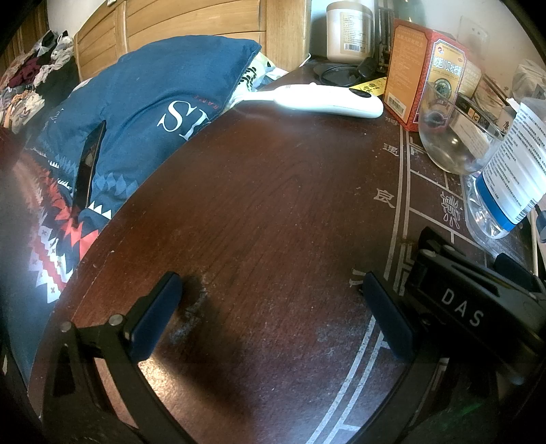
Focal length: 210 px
For the log: distance between the surface at x=356, y=356 and the surface at x=196, y=347?
about 9.0cm
Can you estimate how far the dark table at x=255, y=205 is from the surface at x=430, y=237?
about 12.8cm
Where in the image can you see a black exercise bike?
I can't see the black exercise bike here.
